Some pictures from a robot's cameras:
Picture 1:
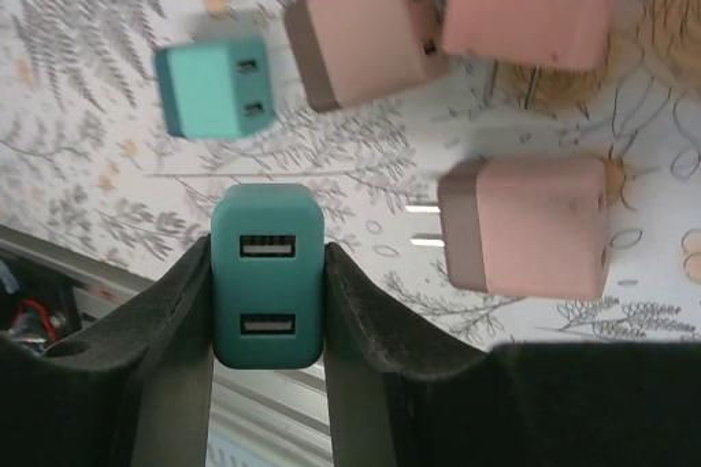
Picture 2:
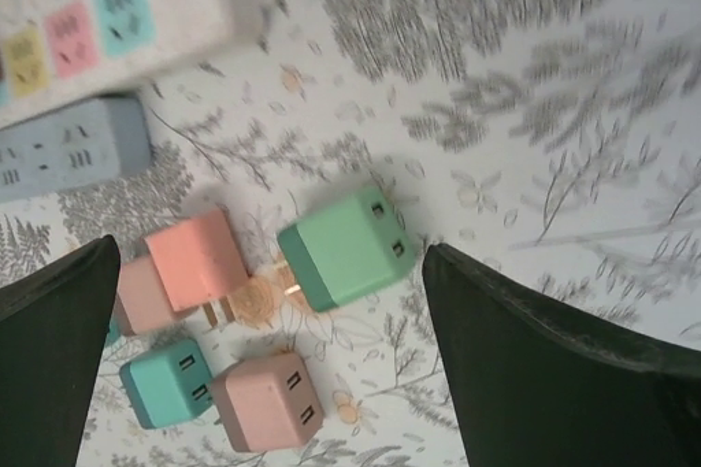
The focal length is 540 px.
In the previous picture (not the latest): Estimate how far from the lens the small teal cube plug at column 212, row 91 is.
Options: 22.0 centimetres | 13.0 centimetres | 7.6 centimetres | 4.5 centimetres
22.0 centimetres
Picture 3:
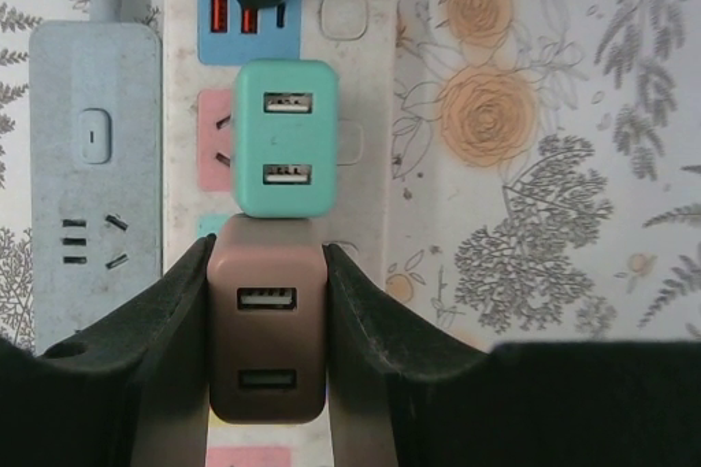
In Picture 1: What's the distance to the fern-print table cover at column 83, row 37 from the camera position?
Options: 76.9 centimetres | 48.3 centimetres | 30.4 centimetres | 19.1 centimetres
30.4 centimetres
